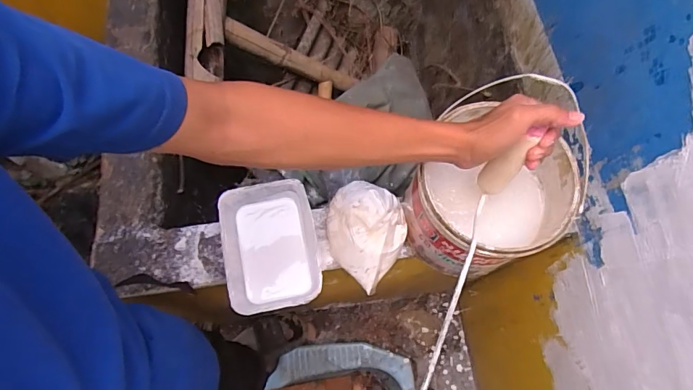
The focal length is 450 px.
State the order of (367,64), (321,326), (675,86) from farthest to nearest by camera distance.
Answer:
(367,64)
(321,326)
(675,86)

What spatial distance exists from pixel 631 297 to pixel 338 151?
0.441 meters

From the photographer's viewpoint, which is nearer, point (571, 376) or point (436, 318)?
point (571, 376)

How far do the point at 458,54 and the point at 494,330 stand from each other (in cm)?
66.0

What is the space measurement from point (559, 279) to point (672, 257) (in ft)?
0.837

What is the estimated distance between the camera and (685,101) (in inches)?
17.78

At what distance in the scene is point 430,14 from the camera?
1.206m

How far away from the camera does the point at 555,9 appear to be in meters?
0.656

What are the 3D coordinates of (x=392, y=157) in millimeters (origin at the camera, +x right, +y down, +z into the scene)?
(45, -36, 434)

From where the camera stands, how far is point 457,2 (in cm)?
104.9

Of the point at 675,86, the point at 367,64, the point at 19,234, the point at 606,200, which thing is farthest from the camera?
the point at 367,64

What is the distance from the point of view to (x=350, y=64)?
54.89 inches

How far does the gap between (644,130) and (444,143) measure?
253mm

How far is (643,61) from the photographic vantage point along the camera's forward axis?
498mm

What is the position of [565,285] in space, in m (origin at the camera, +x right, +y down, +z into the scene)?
(0.358, 0.147, 0.728)

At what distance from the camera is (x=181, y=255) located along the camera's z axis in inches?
25.96

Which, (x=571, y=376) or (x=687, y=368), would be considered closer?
(x=687, y=368)

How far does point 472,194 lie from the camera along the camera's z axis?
0.593 meters

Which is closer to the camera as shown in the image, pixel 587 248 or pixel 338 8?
pixel 587 248

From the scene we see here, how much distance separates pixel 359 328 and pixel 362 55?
866 mm

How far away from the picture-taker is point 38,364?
27.9cm

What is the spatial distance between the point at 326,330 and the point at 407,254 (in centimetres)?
70.9

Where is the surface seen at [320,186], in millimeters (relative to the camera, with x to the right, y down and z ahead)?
(-58, -18, 972)
